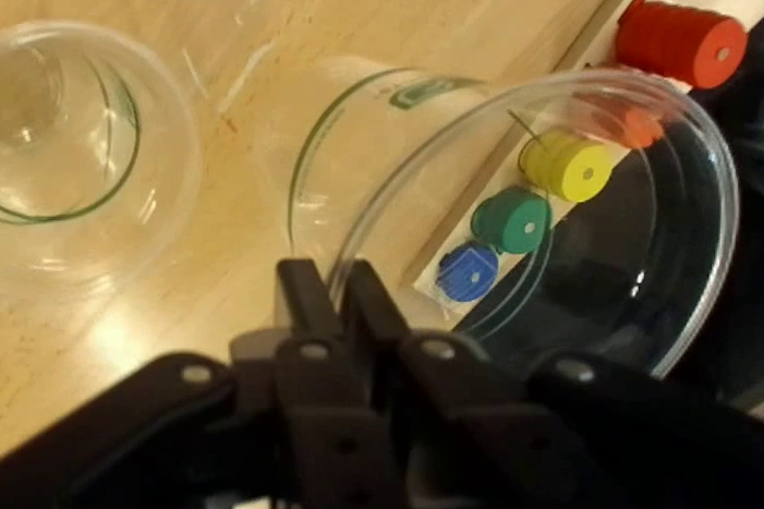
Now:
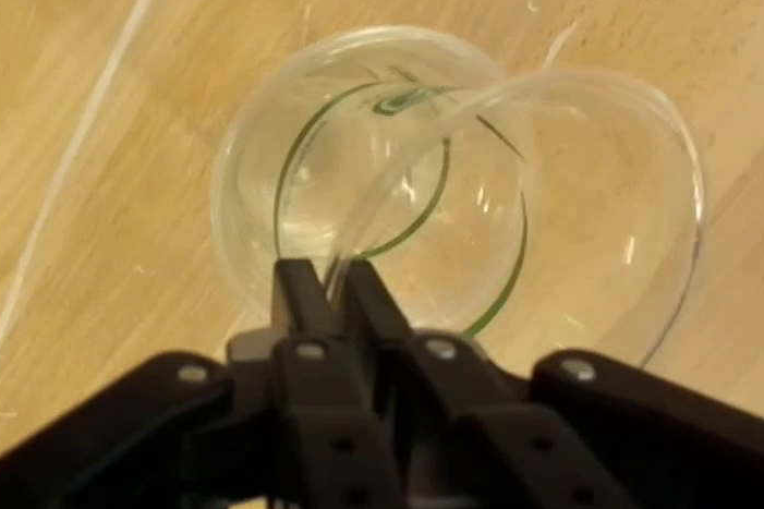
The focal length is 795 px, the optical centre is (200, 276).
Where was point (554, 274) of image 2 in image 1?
[234, 252]
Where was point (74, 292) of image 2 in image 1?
out of view
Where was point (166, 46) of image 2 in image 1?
out of view
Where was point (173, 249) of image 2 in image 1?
out of view
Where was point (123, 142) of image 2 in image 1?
out of view
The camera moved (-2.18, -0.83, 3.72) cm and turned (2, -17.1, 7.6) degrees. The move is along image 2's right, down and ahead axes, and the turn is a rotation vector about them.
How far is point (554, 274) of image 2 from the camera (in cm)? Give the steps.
Match in image 1: (234, 252)
Lens distortion: small
Without the rotation = (234, 252) rotated by (-2, 17.1, -7.6) degrees = (480, 258)
Disparity in x = 480 - 554 = -74 px
Pixels from centre = 480 - 200 = 280 px
Depth = (focal length * move right - pixels from centre * move ahead) / disparity = (795 * (-2.18) - 280 * 3.72) / (-74) = (-1733.1 - 1041.6) / (-74) = -2774.7 / (-74) = 37.5 cm
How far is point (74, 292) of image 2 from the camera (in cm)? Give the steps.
Match in image 1: out of view, so can't triangulate
Depth: about 34.1 cm
